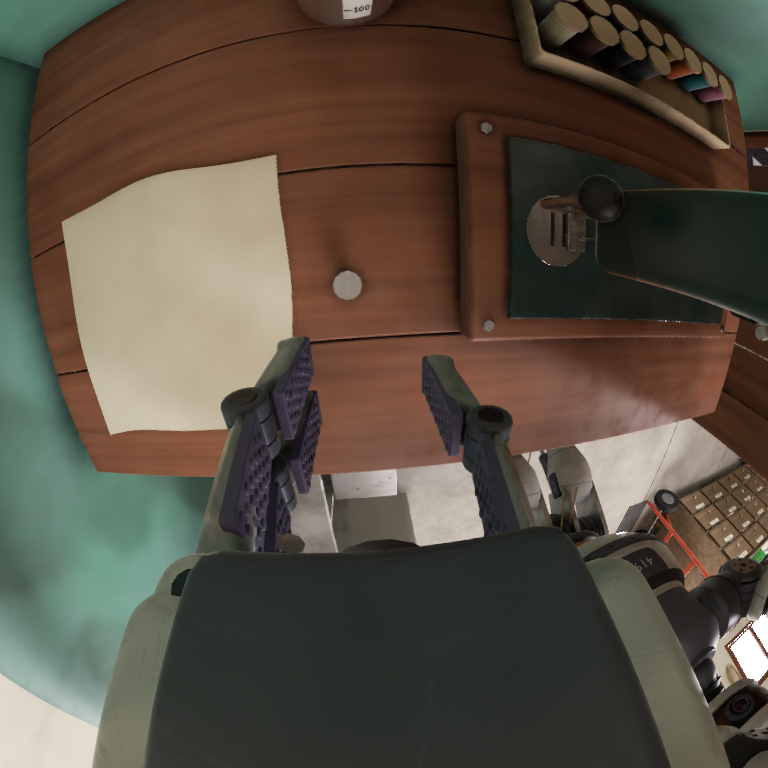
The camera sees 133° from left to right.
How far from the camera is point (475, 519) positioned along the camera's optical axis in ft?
4.967

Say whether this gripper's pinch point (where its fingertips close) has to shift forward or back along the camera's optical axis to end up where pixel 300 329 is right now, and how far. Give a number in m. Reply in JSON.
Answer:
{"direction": "forward", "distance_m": 0.129}

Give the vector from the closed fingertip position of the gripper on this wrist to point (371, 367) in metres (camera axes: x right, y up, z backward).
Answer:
(-0.005, 0.020, -0.148)

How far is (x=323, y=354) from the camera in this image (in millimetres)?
272

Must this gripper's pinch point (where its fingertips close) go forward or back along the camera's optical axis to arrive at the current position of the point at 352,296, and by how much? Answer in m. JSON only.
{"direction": "forward", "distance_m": 0.111}

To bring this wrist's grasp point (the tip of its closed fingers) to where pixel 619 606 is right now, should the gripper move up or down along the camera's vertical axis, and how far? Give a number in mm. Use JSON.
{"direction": "down", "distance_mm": 24}

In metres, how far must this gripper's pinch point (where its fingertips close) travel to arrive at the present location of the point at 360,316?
0.143

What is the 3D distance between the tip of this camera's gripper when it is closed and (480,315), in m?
0.142

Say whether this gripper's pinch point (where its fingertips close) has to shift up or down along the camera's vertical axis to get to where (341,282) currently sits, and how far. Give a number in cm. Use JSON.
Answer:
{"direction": "up", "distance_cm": 8.2}

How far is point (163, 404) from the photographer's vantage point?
27.7 cm

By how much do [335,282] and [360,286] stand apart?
1.9 centimetres

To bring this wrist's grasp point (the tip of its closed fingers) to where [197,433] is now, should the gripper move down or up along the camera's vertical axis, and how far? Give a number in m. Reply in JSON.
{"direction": "down", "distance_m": 0.044}

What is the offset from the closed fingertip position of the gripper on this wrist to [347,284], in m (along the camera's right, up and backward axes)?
(-0.022, 0.080, -0.107)

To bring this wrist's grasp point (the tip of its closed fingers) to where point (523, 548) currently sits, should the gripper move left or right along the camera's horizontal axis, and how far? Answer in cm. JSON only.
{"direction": "right", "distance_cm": 1.6}

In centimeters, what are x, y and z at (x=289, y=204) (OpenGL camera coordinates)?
(-7.2, 13.7, -22.0)

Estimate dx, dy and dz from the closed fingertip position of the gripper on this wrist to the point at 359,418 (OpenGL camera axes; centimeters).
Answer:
(-1.7, -2.6, -16.8)

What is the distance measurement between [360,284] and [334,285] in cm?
2.0

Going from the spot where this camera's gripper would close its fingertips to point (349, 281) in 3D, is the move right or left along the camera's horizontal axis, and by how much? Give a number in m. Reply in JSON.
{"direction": "left", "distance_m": 0.020}

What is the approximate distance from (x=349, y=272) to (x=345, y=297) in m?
0.019

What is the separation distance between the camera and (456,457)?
0.328 metres
